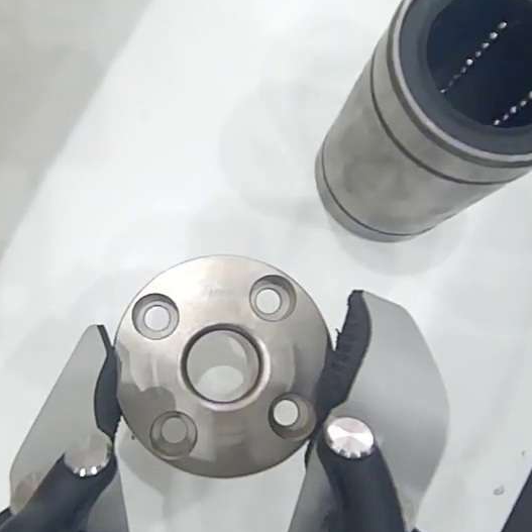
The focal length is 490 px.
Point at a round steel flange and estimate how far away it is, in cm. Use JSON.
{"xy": [223, 345], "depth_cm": 11.2}
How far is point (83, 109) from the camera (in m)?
0.178
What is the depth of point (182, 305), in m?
0.113
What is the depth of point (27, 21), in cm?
18.0
